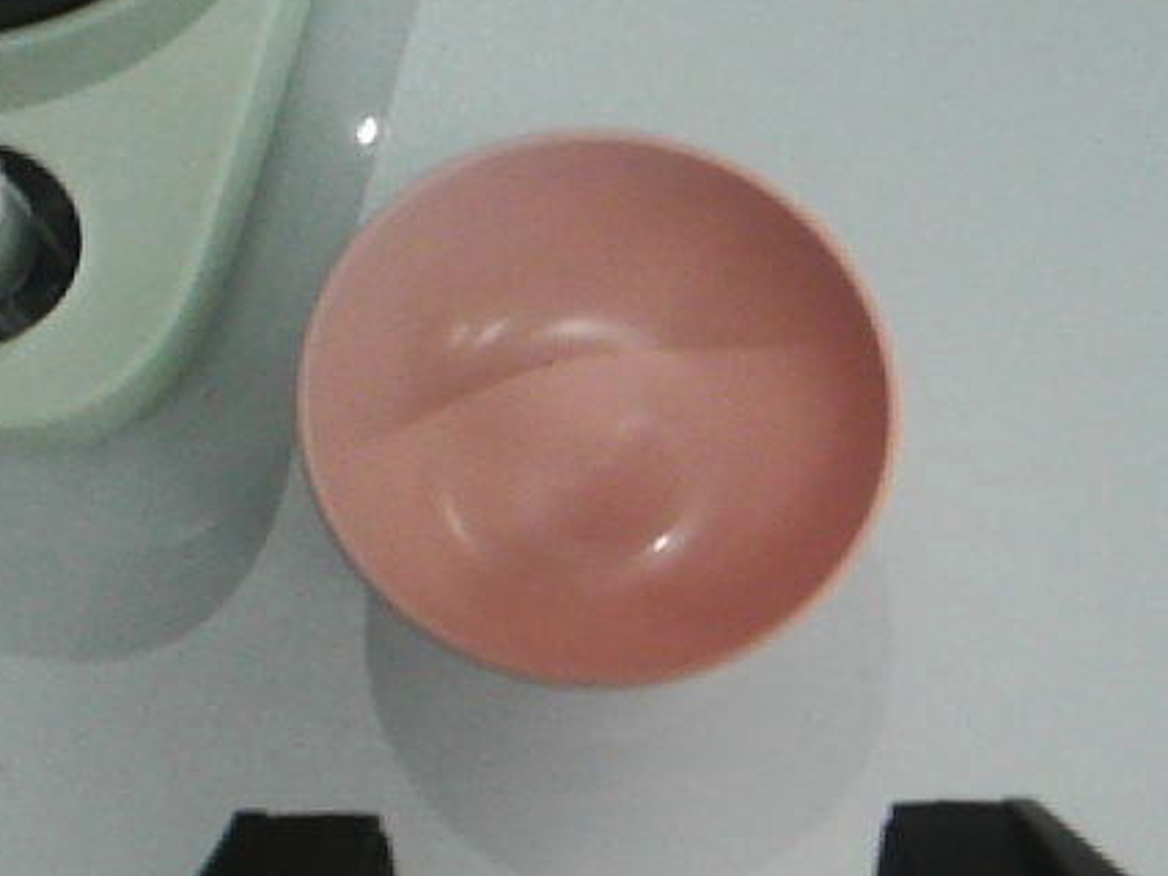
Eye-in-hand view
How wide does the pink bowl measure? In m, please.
0.136 metres.
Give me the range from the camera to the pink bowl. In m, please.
0.355 metres.
